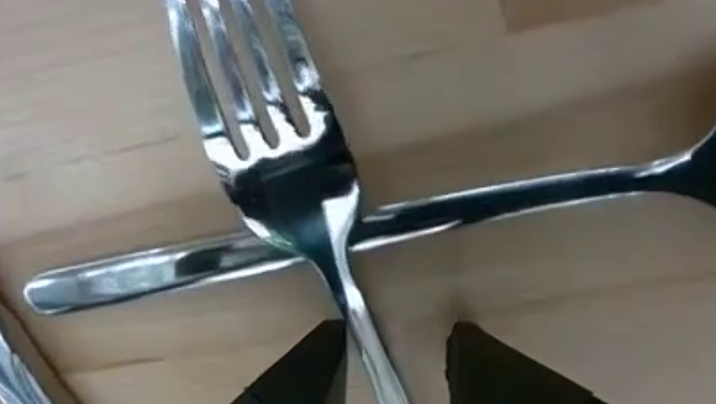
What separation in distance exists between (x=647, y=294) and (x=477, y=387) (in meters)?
0.041

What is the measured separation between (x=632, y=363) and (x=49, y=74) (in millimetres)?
116

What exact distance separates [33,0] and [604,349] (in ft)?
0.384

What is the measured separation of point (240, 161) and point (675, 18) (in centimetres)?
7.1

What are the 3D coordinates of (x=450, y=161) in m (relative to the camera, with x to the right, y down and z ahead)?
(0.015, -0.007, 0.099)

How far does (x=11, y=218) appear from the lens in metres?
0.107

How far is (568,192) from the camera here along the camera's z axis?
3.89 inches

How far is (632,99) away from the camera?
95mm

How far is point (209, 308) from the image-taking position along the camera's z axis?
0.108 meters

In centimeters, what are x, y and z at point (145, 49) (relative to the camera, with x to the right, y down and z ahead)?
(-3.6, -2.6, 9.8)

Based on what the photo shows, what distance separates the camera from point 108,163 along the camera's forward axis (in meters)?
0.103

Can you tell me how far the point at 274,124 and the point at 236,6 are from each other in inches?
0.76

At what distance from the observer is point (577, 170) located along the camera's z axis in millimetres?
98

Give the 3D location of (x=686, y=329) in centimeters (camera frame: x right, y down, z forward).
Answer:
(5.8, 2.3, 10.3)

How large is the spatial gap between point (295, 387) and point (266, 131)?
0.043 meters

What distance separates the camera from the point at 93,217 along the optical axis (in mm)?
106

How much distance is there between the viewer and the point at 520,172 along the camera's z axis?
99 mm

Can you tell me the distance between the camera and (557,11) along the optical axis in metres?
0.093
